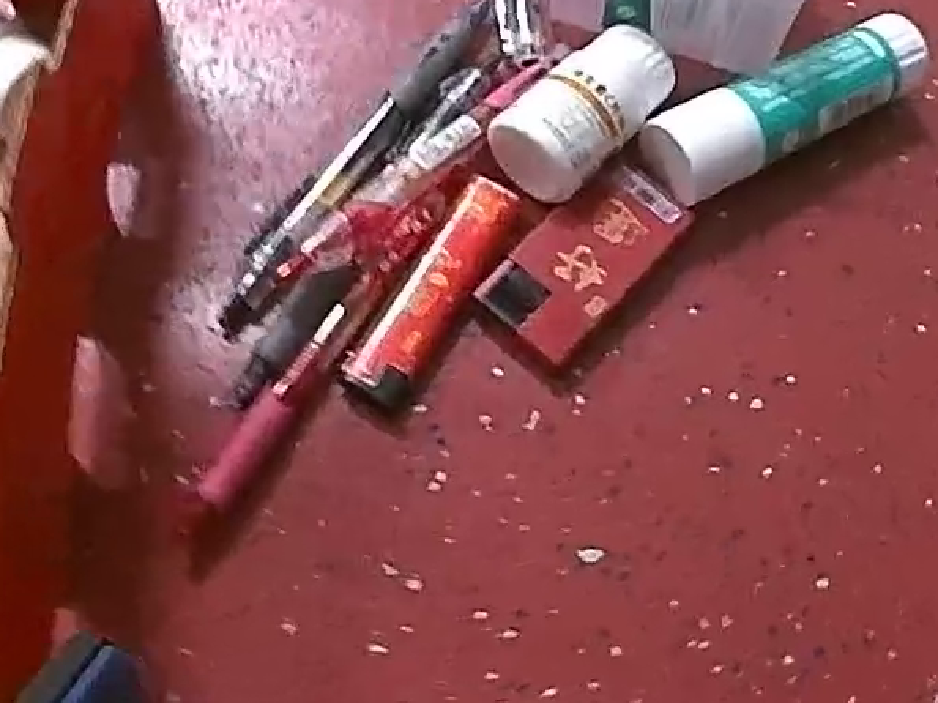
<question>Switching this landscape shot to portrait by rotating it 90 degrees to the right, is the green-and-white tube below or above the white pill bottle located at (579, 111)?</question>
<answer>below</answer>
<question>If the green-and-white tube is tapped gently on its left side as the camera sees it, so it shifts a bit, are the white pill bottle located at (579, 111) and the green-and-white tube closer together or further apart afterwards?</question>
<answer>further apart</answer>
